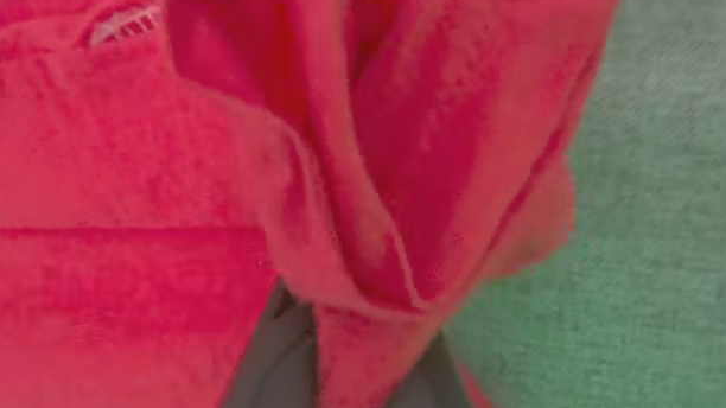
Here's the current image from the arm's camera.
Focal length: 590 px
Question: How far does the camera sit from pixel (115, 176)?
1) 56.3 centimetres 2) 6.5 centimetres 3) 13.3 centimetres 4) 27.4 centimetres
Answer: 3)

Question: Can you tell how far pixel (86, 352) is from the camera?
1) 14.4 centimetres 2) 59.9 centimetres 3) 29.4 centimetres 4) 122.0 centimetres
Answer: 1)

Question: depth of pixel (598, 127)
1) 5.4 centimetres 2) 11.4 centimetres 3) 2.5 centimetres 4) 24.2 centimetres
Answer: 2)

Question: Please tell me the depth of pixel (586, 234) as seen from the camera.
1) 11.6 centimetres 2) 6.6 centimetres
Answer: 1)

